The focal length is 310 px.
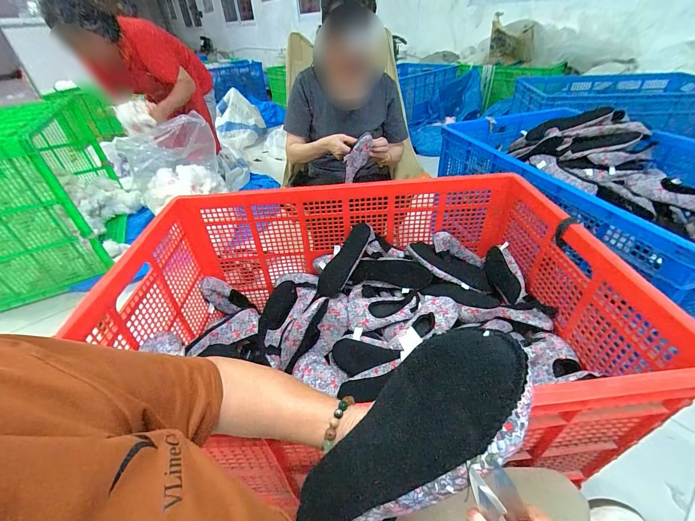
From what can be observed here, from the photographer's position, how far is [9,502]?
0.135m

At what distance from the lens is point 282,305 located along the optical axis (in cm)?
98.5

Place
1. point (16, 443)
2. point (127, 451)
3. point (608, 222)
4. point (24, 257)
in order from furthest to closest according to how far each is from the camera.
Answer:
point (24, 257), point (608, 222), point (127, 451), point (16, 443)

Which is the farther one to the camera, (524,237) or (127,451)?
(524,237)

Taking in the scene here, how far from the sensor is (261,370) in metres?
0.367

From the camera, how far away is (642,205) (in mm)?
1122

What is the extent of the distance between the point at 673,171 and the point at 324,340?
59.57 inches

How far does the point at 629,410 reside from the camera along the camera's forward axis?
0.459 metres

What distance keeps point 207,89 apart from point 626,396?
192.4 cm

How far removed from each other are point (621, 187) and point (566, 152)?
0.742ft

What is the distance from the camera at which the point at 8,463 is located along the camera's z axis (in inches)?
5.59

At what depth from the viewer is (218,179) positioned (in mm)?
1521

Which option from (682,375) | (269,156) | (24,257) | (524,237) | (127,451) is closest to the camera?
(127,451)

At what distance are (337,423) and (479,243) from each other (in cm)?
89.8

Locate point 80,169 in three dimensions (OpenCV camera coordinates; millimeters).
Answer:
(-1673, -566, 1912)

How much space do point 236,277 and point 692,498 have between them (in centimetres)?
135.4

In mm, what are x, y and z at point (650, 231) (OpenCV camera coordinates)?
(692, -66, 709)

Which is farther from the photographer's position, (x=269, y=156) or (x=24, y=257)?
(x=269, y=156)

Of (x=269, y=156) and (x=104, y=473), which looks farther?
(x=269, y=156)

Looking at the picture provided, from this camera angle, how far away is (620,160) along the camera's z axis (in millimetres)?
1153

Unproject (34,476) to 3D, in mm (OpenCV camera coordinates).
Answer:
(-149, 103, 145)

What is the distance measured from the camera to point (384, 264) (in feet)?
3.195

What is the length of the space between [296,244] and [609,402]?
0.829 m
